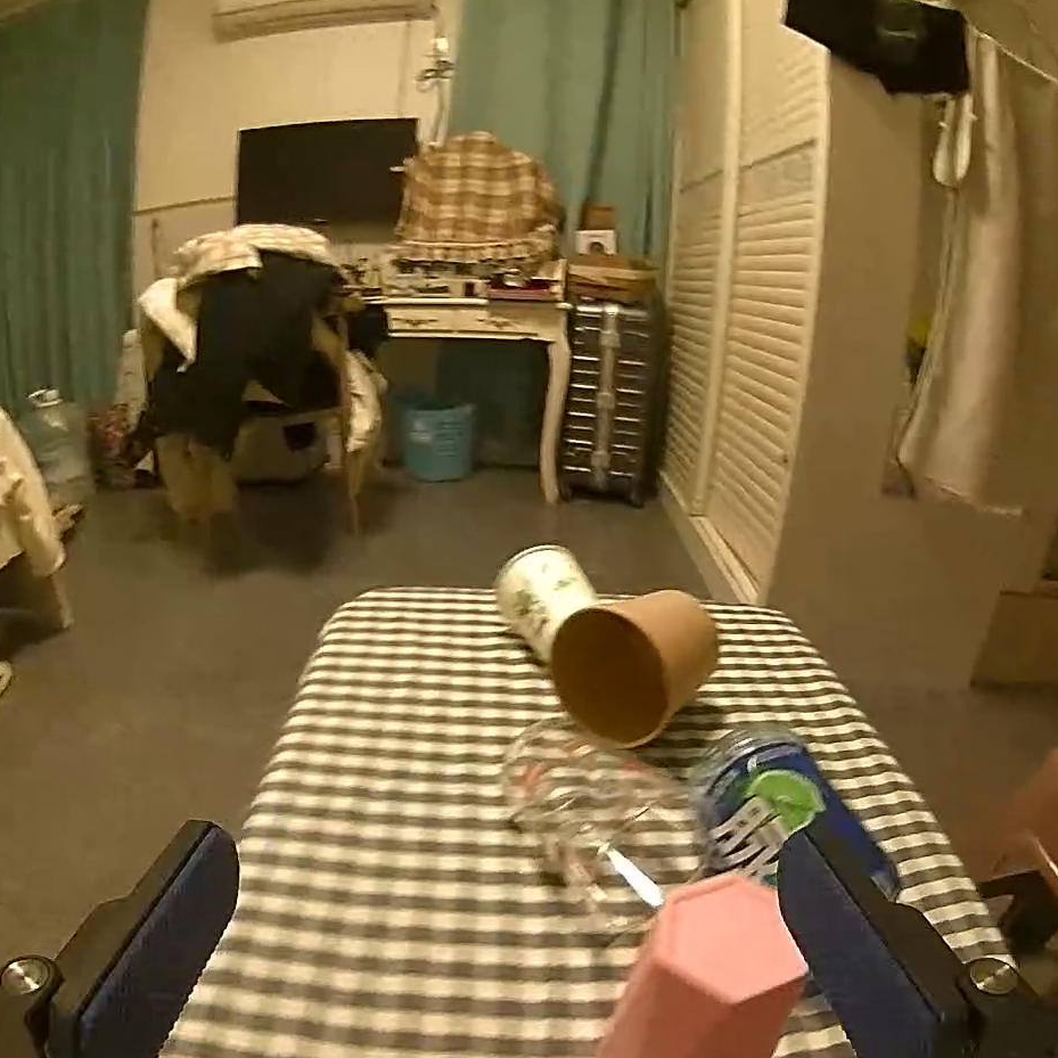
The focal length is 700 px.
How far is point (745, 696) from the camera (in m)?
0.48
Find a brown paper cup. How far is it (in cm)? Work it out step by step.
Position in the image: (631, 664)
Edges: (556, 689), (716, 652)
Apparent span = sqrt((716 - 556)**2 + (689 - 652)**2) = 164 px
Actual span ~ 10.4 cm
Distance from the camera = focal length * actual span / apparent span = 700 * 10.4 / 164 = 44.4 cm
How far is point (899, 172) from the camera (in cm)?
93.1
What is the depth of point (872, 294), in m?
1.05
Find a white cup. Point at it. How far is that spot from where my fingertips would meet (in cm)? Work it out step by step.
Where the fingertips would meet: at (505, 817), depth ~ 13.1 cm
White cup: at (542, 582), depth ~ 49.7 cm
Forward = object depth - fingertip depth = 49.7 - 13.1 = 36.6 cm
Right of the fingertips ~ 2.6 cm
Down from the fingertips ~ -7.2 cm
Total distance = sqrt(forward**2 + right**2 + down**2) = sqrt(36.6**2 + 2.6**2 + (-7.2)**2) = 37.4 cm
